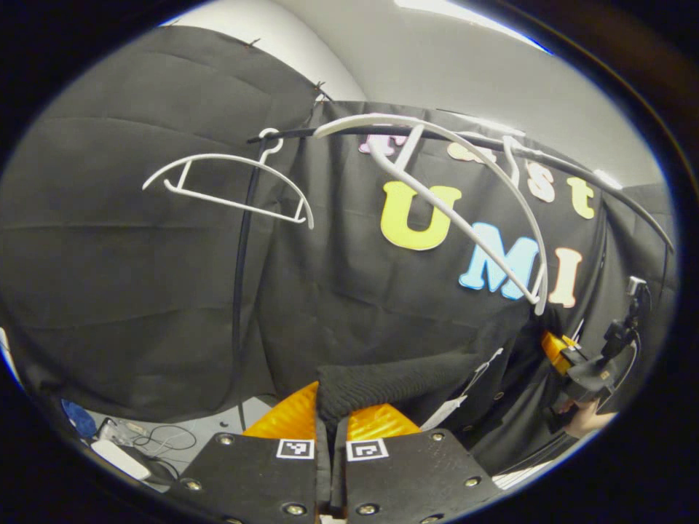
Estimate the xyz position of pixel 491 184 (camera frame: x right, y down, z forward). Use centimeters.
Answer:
(61.8, -37.6, 81.6)

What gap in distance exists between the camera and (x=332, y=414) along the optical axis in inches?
3.38

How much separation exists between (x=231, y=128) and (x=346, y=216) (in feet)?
2.244

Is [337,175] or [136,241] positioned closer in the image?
[136,241]

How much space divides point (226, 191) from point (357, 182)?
1.898 ft

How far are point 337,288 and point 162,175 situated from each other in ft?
2.970

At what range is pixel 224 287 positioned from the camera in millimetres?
965

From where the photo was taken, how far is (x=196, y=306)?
84.0 centimetres

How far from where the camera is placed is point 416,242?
919 millimetres

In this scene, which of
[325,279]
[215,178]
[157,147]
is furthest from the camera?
[325,279]

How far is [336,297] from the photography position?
3.468ft

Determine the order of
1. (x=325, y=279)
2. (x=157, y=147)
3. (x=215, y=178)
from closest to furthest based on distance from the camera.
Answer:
(x=157, y=147), (x=215, y=178), (x=325, y=279)

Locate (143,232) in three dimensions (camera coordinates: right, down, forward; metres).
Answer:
(-0.700, -0.121, 0.556)

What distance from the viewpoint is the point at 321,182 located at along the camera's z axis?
1.049 meters

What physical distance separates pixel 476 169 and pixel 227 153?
1061 millimetres

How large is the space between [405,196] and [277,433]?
0.990 metres

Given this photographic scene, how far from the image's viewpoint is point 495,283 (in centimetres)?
81.1

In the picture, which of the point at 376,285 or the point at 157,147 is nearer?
the point at 157,147

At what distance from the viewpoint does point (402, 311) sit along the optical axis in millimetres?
958

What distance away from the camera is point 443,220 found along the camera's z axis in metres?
0.883

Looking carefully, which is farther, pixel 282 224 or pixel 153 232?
pixel 282 224

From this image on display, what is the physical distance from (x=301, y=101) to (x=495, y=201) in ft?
3.917

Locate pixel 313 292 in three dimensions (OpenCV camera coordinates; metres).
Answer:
(-0.171, 0.165, 1.093)
